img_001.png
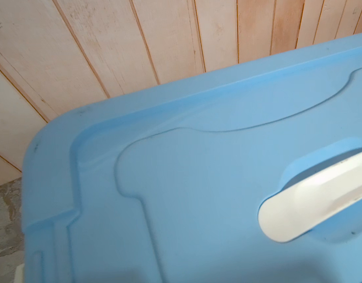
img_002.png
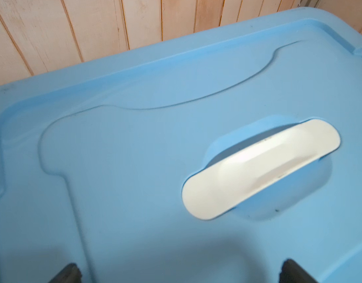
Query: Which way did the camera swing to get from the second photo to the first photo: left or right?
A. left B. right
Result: A
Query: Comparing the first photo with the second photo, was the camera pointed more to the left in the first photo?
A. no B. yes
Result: B
